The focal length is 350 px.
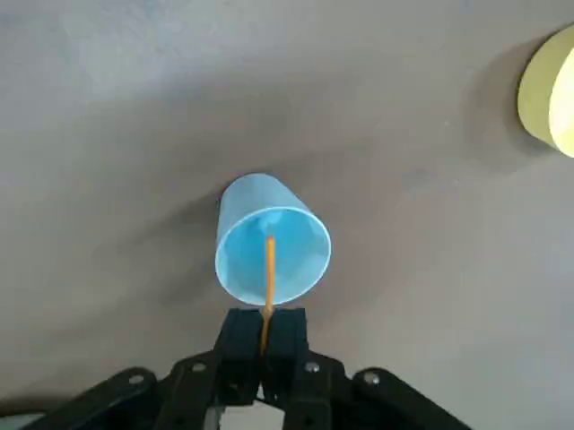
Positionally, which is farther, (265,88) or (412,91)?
(412,91)

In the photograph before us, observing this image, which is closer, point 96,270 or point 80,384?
point 96,270

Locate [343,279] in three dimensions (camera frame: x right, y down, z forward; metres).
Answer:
(0.053, 0.061, 0.348)

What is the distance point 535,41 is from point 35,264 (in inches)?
17.87

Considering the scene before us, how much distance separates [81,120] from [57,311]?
6.35 inches

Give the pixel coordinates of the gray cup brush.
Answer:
(270, 279)

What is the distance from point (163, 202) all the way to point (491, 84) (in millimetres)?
299

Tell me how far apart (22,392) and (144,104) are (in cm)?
28.2

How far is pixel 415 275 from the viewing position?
37.1cm

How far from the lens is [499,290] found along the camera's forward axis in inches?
16.32

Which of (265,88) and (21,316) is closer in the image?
(265,88)

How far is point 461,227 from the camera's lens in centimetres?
36.0

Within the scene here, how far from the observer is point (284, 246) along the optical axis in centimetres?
27.3

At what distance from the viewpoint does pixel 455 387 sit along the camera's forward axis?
0.471 m

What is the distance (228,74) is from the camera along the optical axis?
0.816 feet

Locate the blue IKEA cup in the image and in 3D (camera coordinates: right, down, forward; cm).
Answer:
[301,245], at (0.9, 2.0, 25.9)

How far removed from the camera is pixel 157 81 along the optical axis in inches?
9.41

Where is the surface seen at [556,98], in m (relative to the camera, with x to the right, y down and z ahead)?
(0.212, -0.096, 0.273)

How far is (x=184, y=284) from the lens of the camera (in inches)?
12.05
